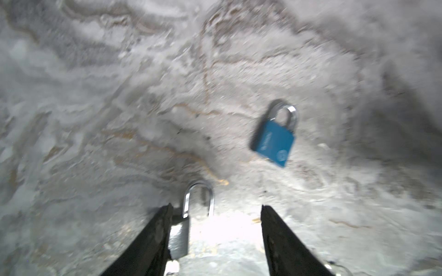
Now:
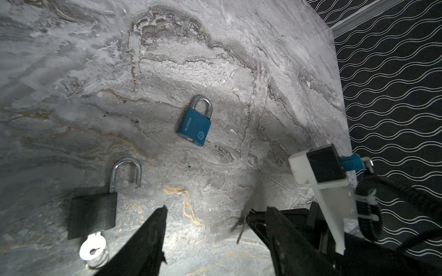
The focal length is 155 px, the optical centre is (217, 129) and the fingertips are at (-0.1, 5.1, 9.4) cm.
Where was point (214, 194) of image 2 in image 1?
[295, 229]
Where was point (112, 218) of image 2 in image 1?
[186, 245]
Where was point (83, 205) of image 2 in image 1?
[162, 227]
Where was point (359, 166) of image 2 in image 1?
out of view
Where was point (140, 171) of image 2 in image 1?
[212, 194]
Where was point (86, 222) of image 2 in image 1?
[164, 245]
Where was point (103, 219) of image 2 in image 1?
[178, 246]
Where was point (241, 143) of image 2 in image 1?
[336, 162]
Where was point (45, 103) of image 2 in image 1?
[130, 123]
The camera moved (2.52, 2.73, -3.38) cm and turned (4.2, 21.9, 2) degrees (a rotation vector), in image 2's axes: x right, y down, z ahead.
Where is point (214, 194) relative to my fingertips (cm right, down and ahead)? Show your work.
Same point in image 1: (295, 229)
Lens distortion: small
With the camera's turn undone = (295, 229) rotated by (-4.2, -21.9, -2) degrees = (235, 232)
Parallax in y = 232 - 194 = 38 px
Pixels from centre = 232 - 129 = 103 px
Depth = (focal length * move down - pixels from centre * move ahead) / parallax = (155 * 2.73 - 103 * (-3.38)) / 38 = (423.15 - (-348.14)) / 38 = 771.29 / 38 = 20.3 cm
Right of the camera: about -0.4 cm
Down from the camera: about 8.1 cm
Offset = (right, down, depth) - fingertips = (-0.4, 8.1, 20.3) - (-0.1, 5.1, 9.4) = (-0.3, 3.0, 10.9) cm
Between the fingers? no
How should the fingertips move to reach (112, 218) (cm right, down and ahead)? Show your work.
Same point in image 1: (186, 245)
Lens distortion: small
With the camera's turn undone = (186, 245) rotated by (-4.2, -21.9, -2) degrees = (116, 289)
Parallax in y = 289 - 218 = 71 px
Pixels from centre = 289 - 129 = 160 px
Depth = (focal length * move down - pixels from centre * move ahead) / parallax = (155 * 2.73 - 160 * (-3.38)) / 71 = (423.15 - (-540.8)) / 71 = 963.95 / 71 = 13.6 cm
Right of the camera: about -9.2 cm
Down from the camera: about 7.3 cm
Offset = (right, down, depth) - fingertips = (-9.2, 7.3, 13.6) - (-0.1, 5.1, 9.4) = (-9.1, 2.2, 4.2) cm
Between the fingers? no
